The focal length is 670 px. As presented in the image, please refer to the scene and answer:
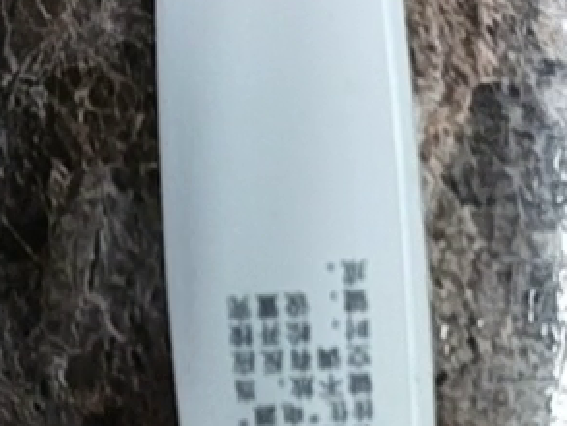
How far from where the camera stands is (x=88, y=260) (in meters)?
0.098

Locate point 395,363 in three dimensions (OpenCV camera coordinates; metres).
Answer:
(0.012, 0.016, 0.068)

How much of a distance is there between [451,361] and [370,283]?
0.032 m

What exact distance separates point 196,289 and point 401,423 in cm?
2.6

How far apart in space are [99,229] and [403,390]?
53 millimetres

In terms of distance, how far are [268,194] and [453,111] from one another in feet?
0.125

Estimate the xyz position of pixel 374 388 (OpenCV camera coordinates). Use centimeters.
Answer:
(1.0, 1.8, 6.8)

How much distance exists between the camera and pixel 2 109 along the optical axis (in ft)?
0.329

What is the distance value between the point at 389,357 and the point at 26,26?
0.077 meters

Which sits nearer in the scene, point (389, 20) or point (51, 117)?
point (389, 20)

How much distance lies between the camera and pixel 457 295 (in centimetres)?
9.3

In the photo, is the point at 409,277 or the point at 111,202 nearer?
the point at 409,277

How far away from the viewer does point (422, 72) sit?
0.095m

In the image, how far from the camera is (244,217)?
7.0 cm

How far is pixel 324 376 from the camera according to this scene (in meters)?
0.068

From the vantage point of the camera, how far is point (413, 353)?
6.8 cm

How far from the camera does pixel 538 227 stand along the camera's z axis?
0.303 feet

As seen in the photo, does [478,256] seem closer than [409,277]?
No

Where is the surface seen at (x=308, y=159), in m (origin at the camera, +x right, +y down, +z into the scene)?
(0.003, -0.006, 0.070)

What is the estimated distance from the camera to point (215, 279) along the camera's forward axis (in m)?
0.070

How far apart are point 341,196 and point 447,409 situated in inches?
1.65
